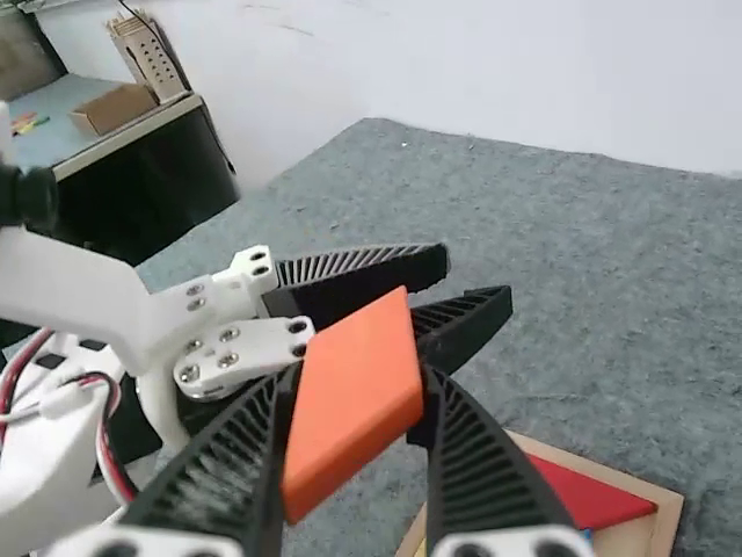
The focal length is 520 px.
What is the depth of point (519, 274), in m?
0.466
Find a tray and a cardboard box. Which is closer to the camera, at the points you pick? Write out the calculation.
Tray: at (663, 511), depth ≈ 29.2 cm
Cardboard box: at (110, 110), depth ≈ 131.9 cm
Depths: 29.2 < 131.9
Answer: tray
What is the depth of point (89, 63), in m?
1.593
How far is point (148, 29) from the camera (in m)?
1.258
